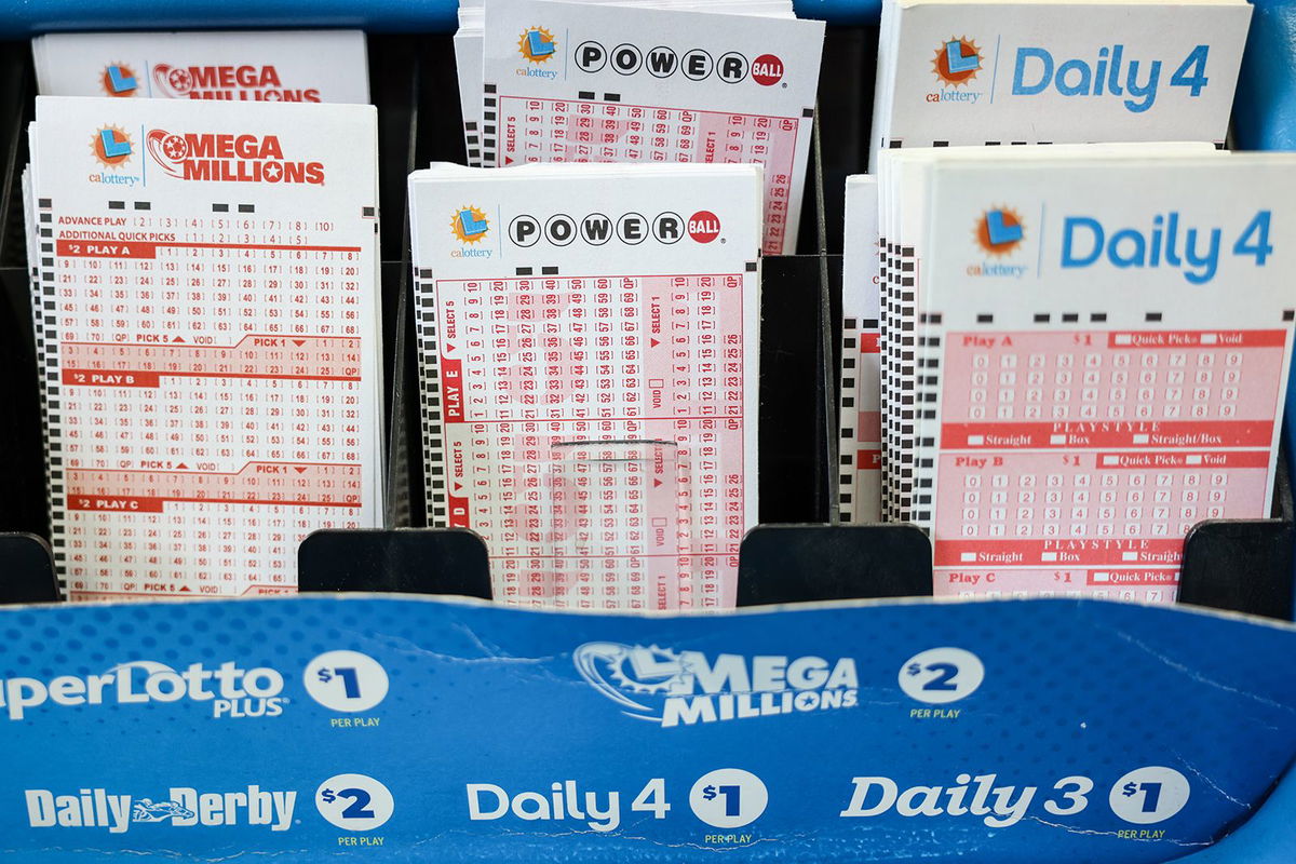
the lottery play slip at (205, 338) distance from lens ... 18.3 inches
pixel (804, 143) observed depth ... 19.1 inches
distance camera to pixel (871, 674) ... 15.3 inches
pixel (787, 79) z-depth ... 18.8 inches
Euclidean pixel (871, 674)–the lottery play slip at (205, 338) ... 7.4 inches
depth to pixel (979, 42) ... 18.3 inches
